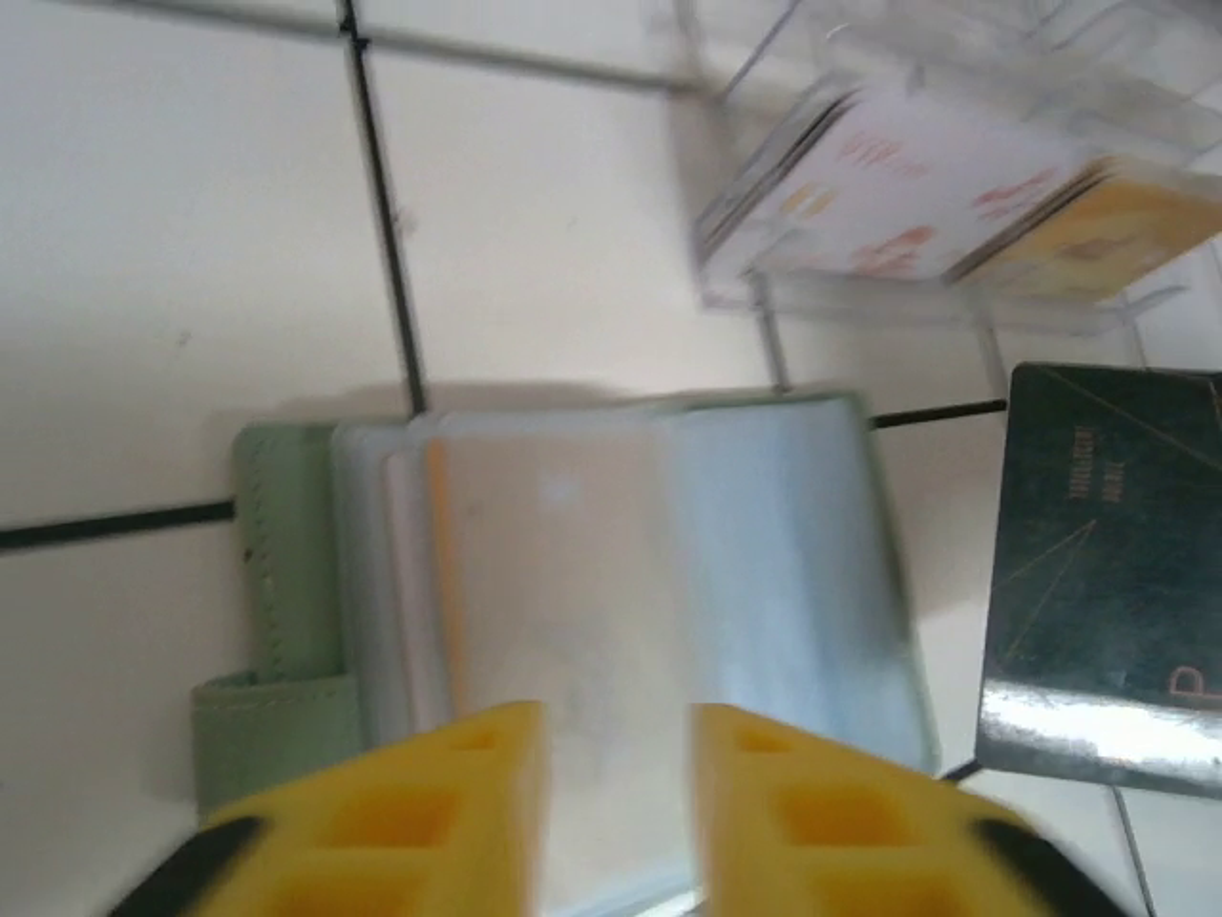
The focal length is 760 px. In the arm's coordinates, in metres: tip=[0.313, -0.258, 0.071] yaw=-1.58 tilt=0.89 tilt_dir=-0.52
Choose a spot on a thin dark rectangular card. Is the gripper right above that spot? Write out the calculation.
Thin dark rectangular card: at (1108, 574)
Spot straight below the gripper: (454, 717)
Error right in the picture: about 0.113 m
Error up in the picture: about 0.027 m
Picture right, in the arm's axes = (cos(yaw), sin(yaw)) = (cos(-1.58), sin(-1.58)) = (-0.009, -1.000)
Picture up, in the arm's axes = (-sin(yaw), cos(yaw)) = (1.000, -0.009)
Move = error right * picture right + error up * picture up = 0.113 * (-0.009, -1.000) + 0.027 * (1.000, -0.009) = (0.026, -0.113) m
Target = tip + move = (0.313, -0.258) + (0.026, -0.113) = (0.339, -0.371) m
Distance to move = sqrt(0.026^2 + (-0.113)^2) = 0.116 m
Lined up (within 0.02 m)? 0.116 >= 0.02, so no
